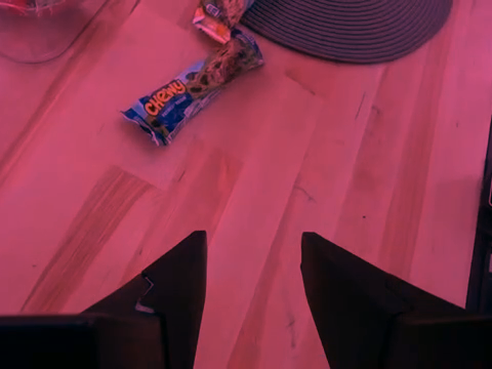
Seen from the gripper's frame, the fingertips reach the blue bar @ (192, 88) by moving 3 centimeters left, 4 centimeters up and 16 centimeters forward.
